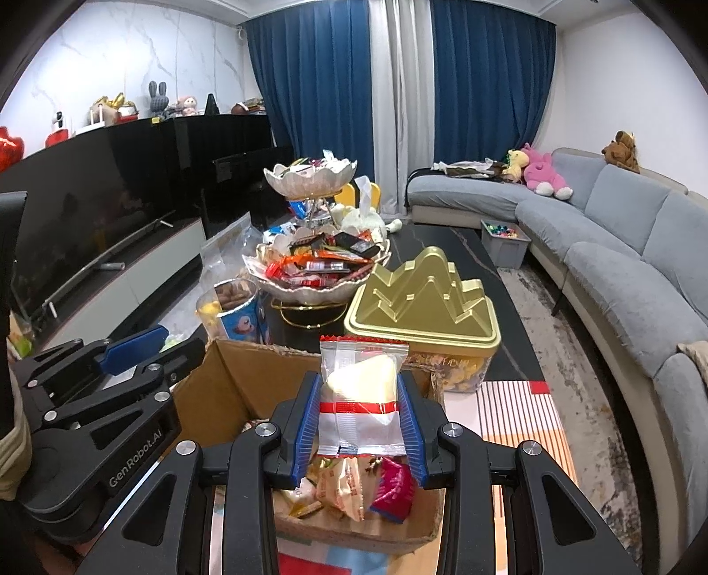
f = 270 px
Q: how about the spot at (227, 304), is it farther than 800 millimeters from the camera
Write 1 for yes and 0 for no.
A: 0
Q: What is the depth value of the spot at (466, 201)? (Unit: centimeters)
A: 161.0 centimeters
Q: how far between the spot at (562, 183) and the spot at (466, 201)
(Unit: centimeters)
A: 90.2 centimeters
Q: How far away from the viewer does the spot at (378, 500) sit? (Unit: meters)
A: 0.215 meters
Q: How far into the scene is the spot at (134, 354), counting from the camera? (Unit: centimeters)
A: 12.5 centimeters
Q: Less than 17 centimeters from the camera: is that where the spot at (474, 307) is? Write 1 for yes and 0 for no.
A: 0
